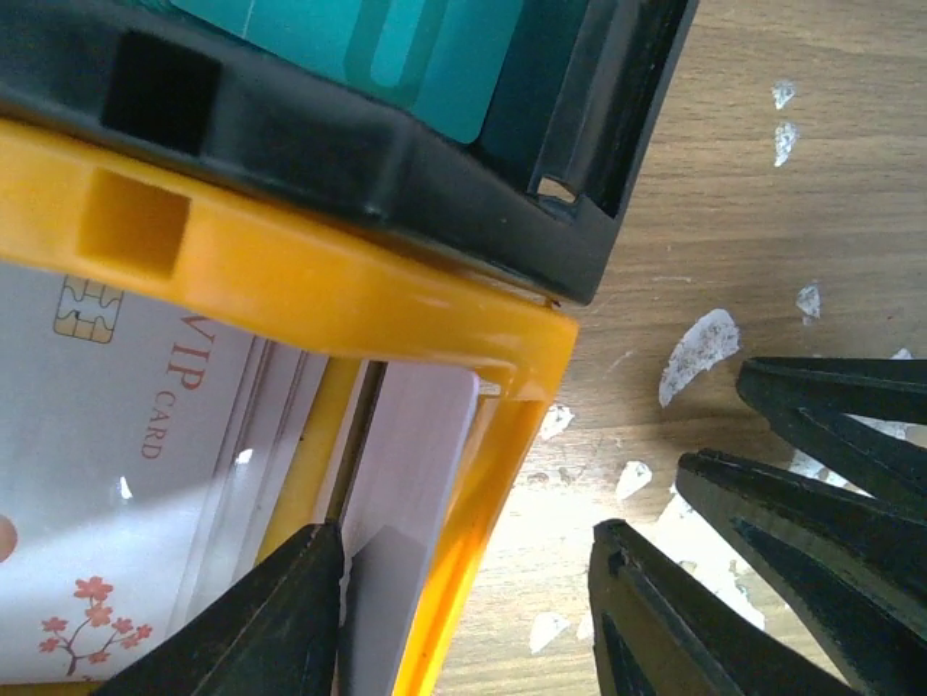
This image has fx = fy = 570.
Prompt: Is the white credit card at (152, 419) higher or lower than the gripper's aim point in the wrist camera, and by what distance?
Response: 0.6 inches up relative to the gripper axis.

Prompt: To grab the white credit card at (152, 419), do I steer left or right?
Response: My answer: left.

